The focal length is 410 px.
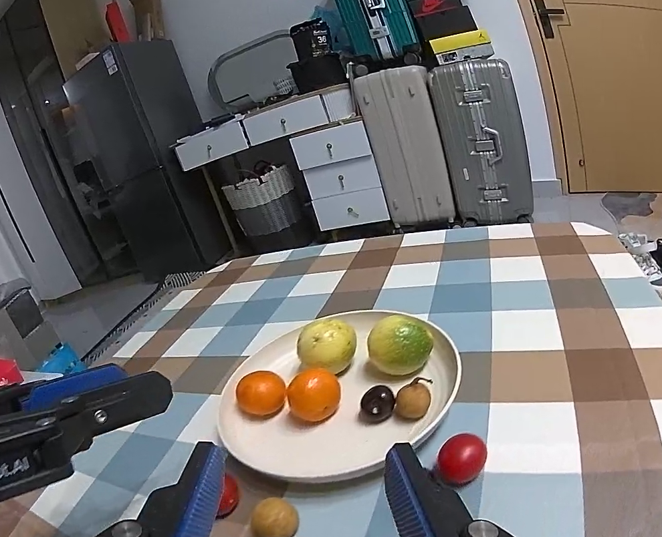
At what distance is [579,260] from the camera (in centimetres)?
43.7

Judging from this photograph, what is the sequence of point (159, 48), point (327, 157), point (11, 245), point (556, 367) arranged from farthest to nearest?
point (11, 245) > point (159, 48) > point (327, 157) > point (556, 367)

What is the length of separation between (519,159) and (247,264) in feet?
4.299

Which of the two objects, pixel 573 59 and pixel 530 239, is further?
pixel 573 59

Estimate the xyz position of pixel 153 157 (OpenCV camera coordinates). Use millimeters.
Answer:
(-937, -644, 2038)

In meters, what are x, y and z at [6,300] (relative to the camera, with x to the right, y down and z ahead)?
(-1.479, 0.061, 1.455)

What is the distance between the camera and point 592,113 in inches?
68.54

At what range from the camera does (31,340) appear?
1.523m

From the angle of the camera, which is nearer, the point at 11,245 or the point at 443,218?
the point at 443,218

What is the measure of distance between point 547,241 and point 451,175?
1.289 meters

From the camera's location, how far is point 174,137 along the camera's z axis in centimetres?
216.1

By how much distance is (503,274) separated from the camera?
45.1cm

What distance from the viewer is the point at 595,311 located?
340 mm

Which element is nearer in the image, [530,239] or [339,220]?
[530,239]

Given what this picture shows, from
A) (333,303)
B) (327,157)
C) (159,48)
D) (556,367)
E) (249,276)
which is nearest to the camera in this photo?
(556,367)

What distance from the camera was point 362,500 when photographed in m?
0.229

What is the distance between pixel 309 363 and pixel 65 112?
2749mm

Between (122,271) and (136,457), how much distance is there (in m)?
2.705

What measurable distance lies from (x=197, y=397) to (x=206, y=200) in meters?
2.066

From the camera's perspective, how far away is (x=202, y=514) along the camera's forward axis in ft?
0.278

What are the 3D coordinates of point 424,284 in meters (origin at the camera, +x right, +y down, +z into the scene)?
(0.111, 0.016, 0.478)

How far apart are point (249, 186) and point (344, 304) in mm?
1587

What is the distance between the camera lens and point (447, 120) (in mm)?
1580
